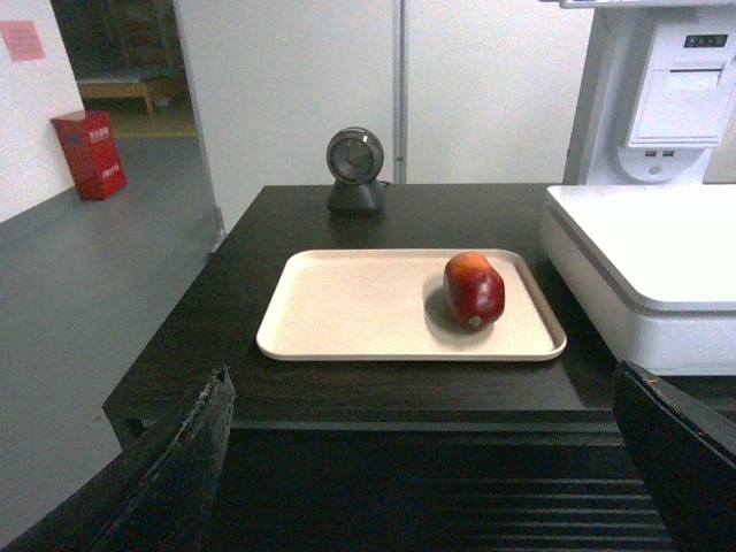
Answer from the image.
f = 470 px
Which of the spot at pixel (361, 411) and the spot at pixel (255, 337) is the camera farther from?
the spot at pixel (255, 337)
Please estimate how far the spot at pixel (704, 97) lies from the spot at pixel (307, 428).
~24.4 in
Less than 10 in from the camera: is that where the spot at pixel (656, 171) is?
no
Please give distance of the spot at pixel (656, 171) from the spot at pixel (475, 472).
~20.0 in
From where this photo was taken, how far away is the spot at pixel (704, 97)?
~22.8 in
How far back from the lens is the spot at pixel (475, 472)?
~16.3 in
